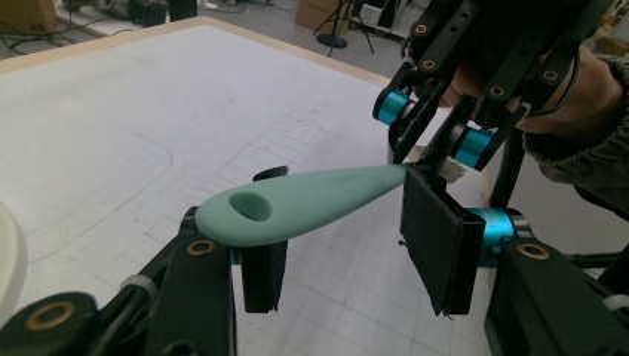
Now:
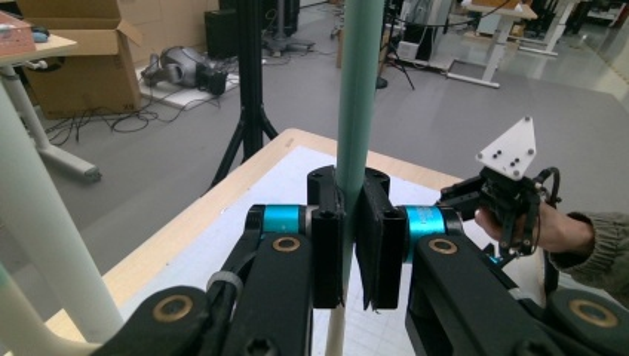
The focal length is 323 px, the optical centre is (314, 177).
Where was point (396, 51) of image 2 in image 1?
[360, 14]
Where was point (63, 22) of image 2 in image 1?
out of view
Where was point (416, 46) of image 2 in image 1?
[379, 11]
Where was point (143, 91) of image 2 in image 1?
[60, 14]
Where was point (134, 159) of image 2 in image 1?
hidden
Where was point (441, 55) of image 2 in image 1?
[403, 25]
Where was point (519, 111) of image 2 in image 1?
hidden
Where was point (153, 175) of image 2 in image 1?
hidden
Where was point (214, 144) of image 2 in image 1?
hidden
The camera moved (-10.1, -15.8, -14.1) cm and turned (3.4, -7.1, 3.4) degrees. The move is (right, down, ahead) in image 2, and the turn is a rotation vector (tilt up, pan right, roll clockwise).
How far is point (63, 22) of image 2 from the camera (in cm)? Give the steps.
In image 1: out of view, so can't triangulate
Estimated depth ~ 187.9 cm
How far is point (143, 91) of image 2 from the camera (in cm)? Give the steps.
In image 1: (60, 14)
Lens distortion: small
With the camera's turn undone = (60, 14) rotated by (-3.4, 7.1, -3.4) degrees = (117, 62)
Disparity in y = 62 - 91 = -29 px
Pixels from centre = 62 - 177 = -115 px
Depth = (focal length * move down - pixels from centre * move ahead) / disparity = (323 * (-15.8) - (-115) * (-14.1)) / (-29) = (-5103.4 - 1621.5) / (-29) = -6724.9 / (-29) = 231.9 cm
